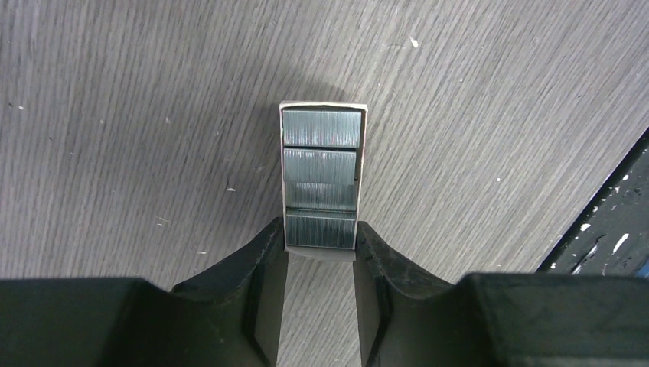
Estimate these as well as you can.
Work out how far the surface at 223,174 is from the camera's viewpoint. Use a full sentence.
The surface at 223,174 is at a depth of 0.137 m.
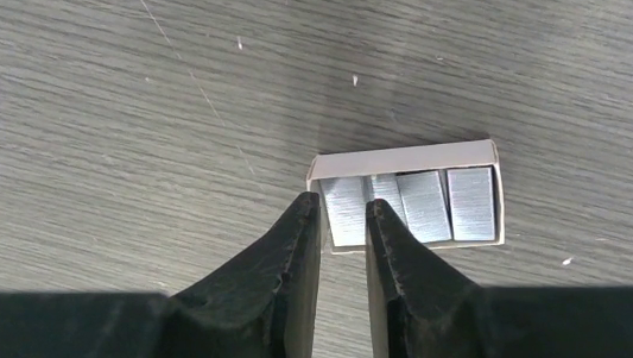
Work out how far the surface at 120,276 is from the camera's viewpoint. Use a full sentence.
The surface at 120,276 is at a depth of 0.212 m.
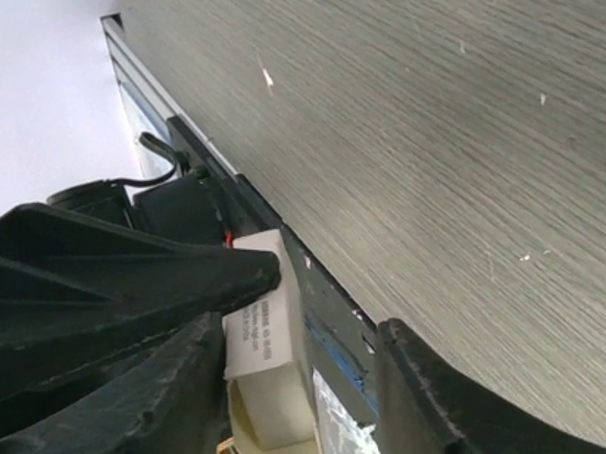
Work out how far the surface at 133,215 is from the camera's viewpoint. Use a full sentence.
The surface at 133,215 is at a depth of 0.470 m.
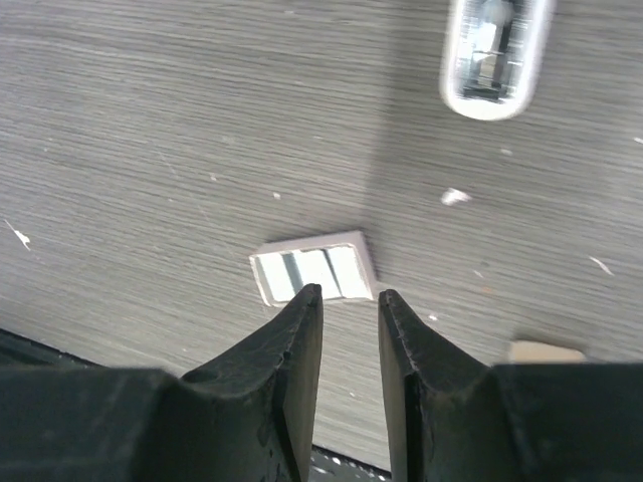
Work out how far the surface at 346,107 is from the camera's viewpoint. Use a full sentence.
The surface at 346,107 is at a depth of 0.178 m.
